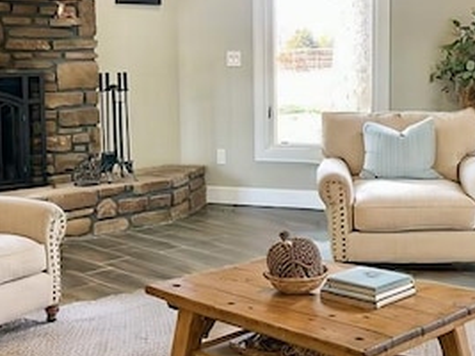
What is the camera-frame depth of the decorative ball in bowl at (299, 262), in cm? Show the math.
Opposite edges: (285, 230), (285, 294)
Real size parallel to the image plane ~ 23.4 cm
Apparent size = 294 - 230 = 64 px
Focal length ~ 820 px
Distance from the camera = focal length * real size / apparent size = 820 * 23.4 / 64 = 299.8 cm
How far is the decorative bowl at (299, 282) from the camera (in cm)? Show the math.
Opposite edges: (264, 276), (326, 275)
Real size parallel to the image plane ~ 22.6 cm
Apparent size = sqrt((326 - 264)**2 + (276 - 275)**2) = 62 px
Distance from the camera = focal length * real size / apparent size = 820 * 22.6 / 62 = 298.9 cm
